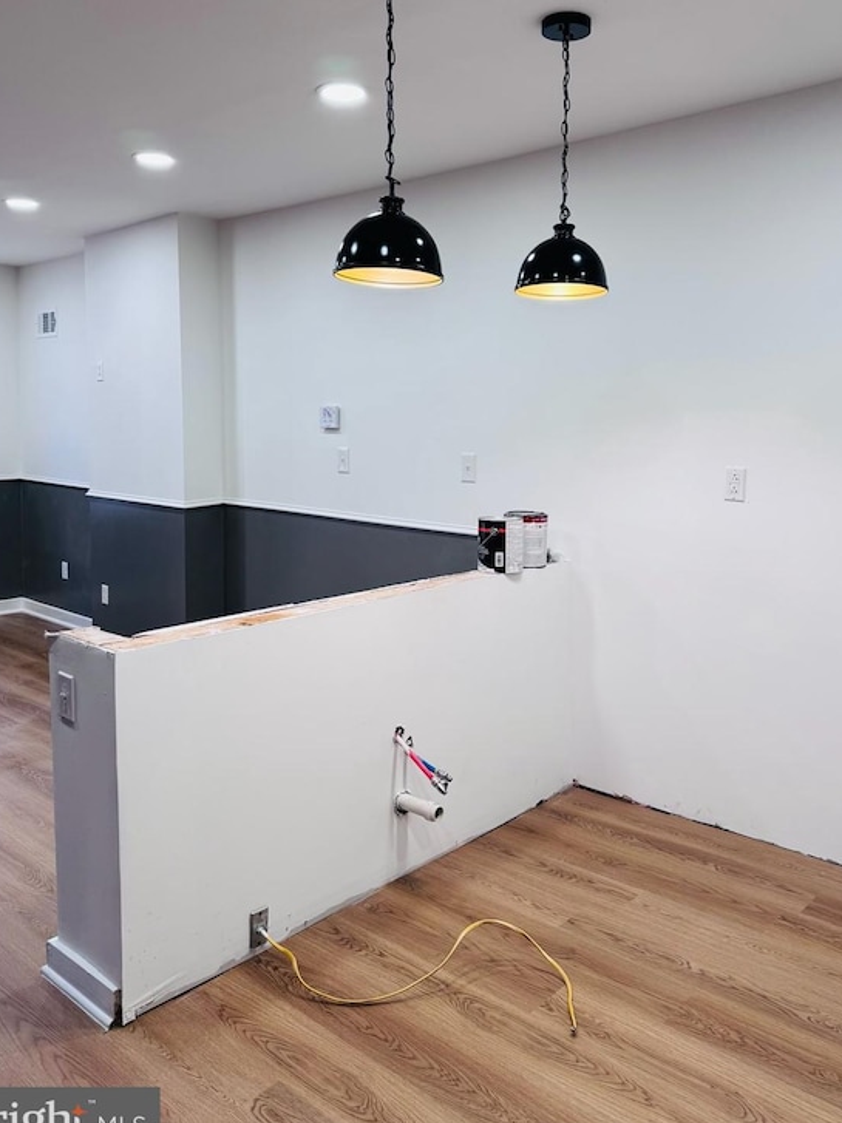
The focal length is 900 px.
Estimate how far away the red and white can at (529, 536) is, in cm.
331.8
